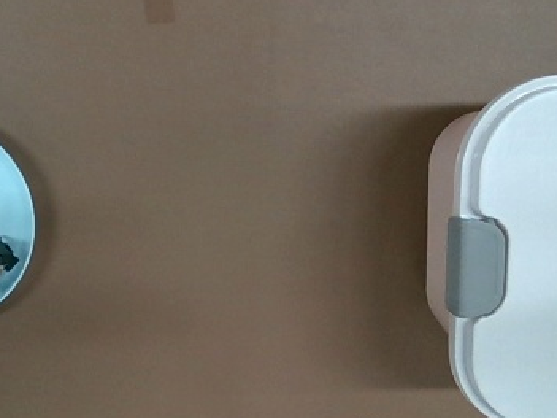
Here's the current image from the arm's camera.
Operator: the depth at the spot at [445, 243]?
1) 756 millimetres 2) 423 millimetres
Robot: 2
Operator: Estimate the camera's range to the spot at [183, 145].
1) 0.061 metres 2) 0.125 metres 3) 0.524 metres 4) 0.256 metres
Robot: 3
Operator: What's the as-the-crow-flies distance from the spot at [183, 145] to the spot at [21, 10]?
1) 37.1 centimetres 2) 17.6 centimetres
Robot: 2
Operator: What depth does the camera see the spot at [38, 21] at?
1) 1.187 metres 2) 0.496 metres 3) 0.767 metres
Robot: 2
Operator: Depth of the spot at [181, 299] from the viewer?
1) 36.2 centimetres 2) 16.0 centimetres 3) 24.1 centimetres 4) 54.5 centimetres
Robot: 4
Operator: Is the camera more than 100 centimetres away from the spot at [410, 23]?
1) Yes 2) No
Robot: 2
